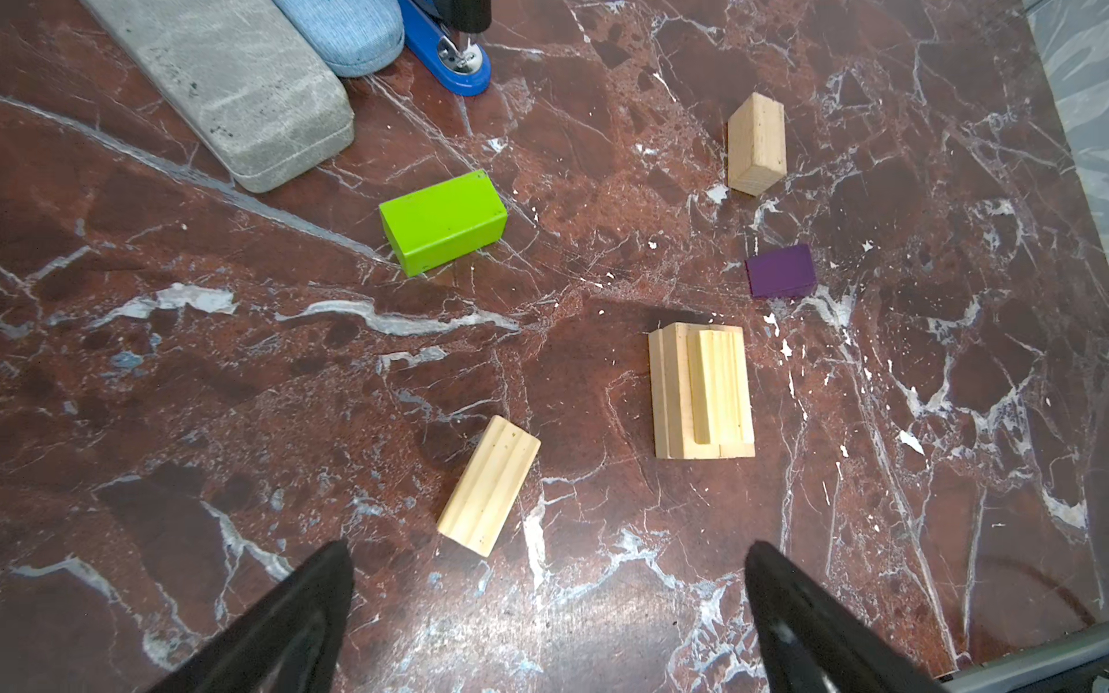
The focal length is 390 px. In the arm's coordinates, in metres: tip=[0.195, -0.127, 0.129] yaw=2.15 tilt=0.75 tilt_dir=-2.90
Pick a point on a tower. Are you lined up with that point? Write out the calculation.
Tower: pixel (702, 390)
Going straight down, the gripper lands at: (483, 505)
Error right in the image ≈ 0.117 m
Error up in the image ≈ 0.055 m
Image right, in the arm's axes = (cos(yaw), sin(yaw)) = (cos(2.15), sin(2.15)) = (-0.547, 0.837)
Image up, in the arm's axes = (-sin(yaw), cos(yaw)) = (-0.837, -0.547)
Move = error right × image right + error up × image up = 0.117 × (-0.547, 0.837) + 0.055 × (-0.837, -0.547) = (-0.110, 0.068) m
Target = tip + move = (0.195, -0.127) + (-0.110, 0.068) = (0.085, -0.059) m
Length of the move = √((-0.110)² + 0.068²) = 0.129 m
Lined up (within 0.02 m)? 0.129 ≥ 0.02, so no
